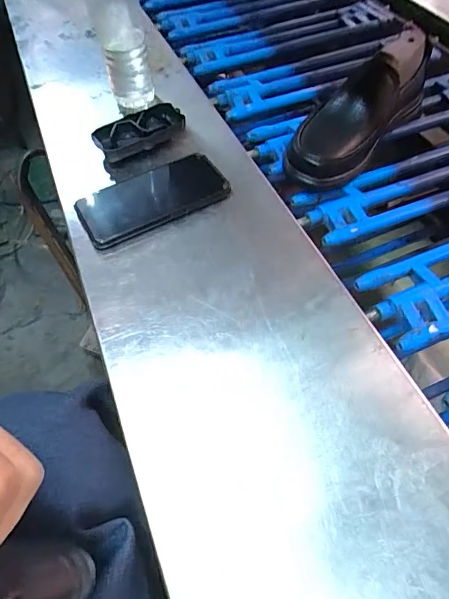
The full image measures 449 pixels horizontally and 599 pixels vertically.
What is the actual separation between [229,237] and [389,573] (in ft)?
1.017

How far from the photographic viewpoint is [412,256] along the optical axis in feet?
1.474

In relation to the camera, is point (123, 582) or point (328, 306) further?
point (328, 306)

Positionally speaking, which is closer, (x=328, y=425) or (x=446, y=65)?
(x=328, y=425)

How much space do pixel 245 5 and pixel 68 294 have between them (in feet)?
3.034

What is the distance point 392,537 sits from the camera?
0.270m

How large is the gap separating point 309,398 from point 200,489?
110 millimetres

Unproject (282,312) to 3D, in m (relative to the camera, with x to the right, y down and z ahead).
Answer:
(0.054, 0.012, 0.373)

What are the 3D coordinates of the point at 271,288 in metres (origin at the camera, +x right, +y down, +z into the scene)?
(0.046, -0.010, 0.390)

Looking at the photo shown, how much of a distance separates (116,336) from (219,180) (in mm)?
215

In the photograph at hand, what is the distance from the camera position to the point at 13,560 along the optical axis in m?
0.178

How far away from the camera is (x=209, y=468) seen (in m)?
0.309

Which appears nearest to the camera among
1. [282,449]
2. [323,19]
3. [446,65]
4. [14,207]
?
[282,449]

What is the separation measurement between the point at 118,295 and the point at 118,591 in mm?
236

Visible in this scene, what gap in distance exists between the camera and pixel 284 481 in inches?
11.63

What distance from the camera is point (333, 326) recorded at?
14.27 inches

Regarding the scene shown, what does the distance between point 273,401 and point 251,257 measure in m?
0.152

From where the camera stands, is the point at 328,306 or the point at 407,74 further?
the point at 407,74

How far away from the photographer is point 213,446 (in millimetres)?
317

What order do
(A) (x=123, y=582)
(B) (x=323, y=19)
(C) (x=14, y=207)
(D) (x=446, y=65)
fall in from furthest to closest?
(C) (x=14, y=207), (B) (x=323, y=19), (D) (x=446, y=65), (A) (x=123, y=582)

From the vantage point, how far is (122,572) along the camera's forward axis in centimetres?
24.9

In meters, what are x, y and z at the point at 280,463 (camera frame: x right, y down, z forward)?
(0.042, 0.124, 0.302)

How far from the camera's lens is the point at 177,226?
1.426ft
